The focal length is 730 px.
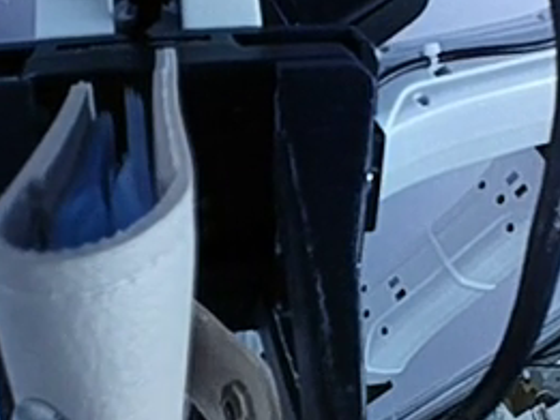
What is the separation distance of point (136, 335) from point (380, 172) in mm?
257

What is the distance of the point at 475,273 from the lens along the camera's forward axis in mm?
458

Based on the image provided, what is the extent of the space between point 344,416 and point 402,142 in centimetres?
21.3

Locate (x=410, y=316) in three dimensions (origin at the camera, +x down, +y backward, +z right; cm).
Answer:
(7.0, -47.8, 8.7)

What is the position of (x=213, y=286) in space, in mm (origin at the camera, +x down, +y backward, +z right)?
(17, -164, -15)

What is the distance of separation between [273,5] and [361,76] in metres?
0.095

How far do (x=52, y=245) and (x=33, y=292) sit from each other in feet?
0.033

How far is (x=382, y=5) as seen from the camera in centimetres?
23.6

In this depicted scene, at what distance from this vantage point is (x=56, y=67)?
131 mm

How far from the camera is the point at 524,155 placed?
43.4cm

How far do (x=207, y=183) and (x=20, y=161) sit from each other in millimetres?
43

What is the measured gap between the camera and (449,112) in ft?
1.009

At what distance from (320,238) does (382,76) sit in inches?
7.82

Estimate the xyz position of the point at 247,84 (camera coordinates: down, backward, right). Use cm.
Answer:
(-2.4, -13.9, -0.6)

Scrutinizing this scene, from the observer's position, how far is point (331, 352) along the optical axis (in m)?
0.108

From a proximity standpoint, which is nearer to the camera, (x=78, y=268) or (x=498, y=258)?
(x=78, y=268)

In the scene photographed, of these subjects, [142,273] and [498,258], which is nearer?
[142,273]

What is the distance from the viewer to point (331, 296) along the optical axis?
0.113 metres

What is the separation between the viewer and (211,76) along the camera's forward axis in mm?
136

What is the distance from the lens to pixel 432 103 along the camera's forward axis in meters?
0.304
